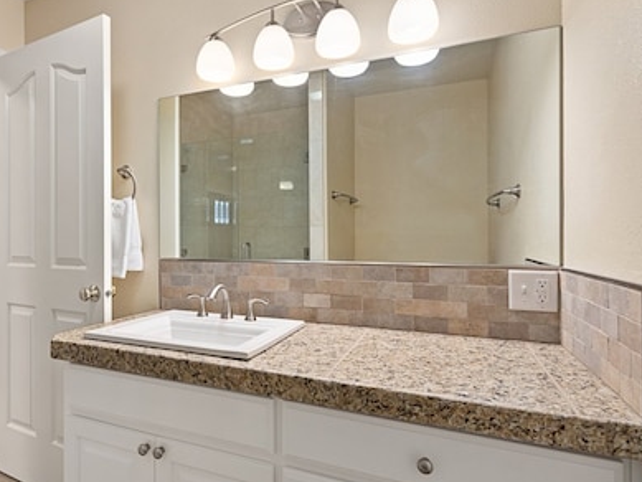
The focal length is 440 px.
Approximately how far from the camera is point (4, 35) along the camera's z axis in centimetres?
206

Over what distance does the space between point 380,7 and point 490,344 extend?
1.18 meters

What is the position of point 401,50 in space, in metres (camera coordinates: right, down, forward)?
(0.26, -0.66, 1.55)

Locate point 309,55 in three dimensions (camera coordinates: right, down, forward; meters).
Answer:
(-0.06, -0.71, 1.67)

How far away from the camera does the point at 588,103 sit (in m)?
1.19

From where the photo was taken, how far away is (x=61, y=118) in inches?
68.6

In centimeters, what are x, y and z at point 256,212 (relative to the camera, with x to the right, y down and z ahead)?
(-27, -12, 175)

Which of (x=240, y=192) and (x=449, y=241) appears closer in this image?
(x=449, y=241)

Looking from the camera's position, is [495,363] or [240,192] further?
[240,192]

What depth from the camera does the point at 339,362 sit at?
112 centimetres

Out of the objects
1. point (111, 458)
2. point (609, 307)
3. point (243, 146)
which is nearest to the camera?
point (609, 307)

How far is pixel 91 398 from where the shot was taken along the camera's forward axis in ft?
4.03

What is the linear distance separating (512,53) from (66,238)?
179 centimetres

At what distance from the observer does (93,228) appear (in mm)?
1657

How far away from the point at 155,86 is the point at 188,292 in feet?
3.13

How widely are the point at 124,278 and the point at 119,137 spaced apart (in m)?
0.68

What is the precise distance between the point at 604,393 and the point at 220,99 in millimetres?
1569

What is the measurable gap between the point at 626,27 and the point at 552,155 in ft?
1.65

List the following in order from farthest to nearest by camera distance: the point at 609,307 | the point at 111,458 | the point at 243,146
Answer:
the point at 243,146 > the point at 111,458 > the point at 609,307

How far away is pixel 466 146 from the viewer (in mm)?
1493

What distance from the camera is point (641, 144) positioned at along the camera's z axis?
88 cm

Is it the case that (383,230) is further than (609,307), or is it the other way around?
(383,230)

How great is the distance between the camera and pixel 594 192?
113 cm
